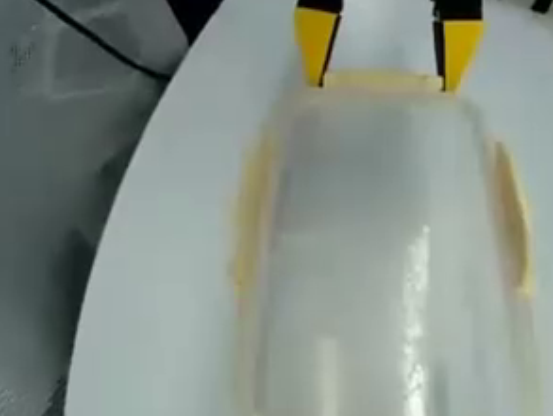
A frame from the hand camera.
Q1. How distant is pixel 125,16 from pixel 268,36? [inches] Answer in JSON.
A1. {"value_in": 6.2}

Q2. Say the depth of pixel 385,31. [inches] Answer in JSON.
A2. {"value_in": 16.7}

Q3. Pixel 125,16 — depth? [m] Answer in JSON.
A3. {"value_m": 0.344}

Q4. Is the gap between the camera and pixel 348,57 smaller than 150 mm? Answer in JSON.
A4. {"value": false}

